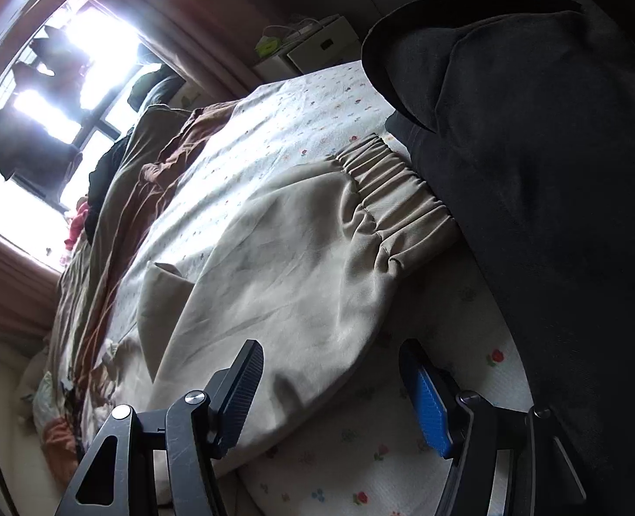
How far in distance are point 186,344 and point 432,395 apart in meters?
0.144

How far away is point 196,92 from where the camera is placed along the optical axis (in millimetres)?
1058

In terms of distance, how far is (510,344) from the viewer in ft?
0.250

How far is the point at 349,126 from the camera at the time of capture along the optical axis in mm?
219

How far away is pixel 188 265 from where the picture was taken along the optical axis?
279 millimetres

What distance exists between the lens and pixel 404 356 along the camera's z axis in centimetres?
9.3

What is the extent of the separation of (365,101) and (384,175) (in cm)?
14.5

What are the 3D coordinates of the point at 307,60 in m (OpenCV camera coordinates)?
(-0.050, -0.821, 0.893)

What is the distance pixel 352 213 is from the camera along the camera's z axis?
13.5cm

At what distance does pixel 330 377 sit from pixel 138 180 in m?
0.831

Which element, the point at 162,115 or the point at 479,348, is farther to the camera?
the point at 162,115

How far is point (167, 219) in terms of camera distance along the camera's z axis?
1.431 ft

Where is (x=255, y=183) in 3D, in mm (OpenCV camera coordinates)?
(-65, -78, 269)

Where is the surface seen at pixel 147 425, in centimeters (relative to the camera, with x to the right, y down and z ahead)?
(-5.2, 4.9, 5.7)

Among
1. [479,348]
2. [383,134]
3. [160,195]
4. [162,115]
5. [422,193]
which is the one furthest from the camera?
[162,115]

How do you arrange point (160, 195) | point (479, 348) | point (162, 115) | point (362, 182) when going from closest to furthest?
point (479, 348)
point (362, 182)
point (160, 195)
point (162, 115)

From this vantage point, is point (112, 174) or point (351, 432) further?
point (112, 174)

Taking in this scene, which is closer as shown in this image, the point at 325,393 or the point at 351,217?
the point at 325,393

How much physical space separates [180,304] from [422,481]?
0.198m

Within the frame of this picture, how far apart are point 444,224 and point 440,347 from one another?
5.0cm

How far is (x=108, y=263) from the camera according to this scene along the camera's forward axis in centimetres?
58.2

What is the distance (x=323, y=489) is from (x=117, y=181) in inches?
37.69

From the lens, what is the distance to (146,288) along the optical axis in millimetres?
201
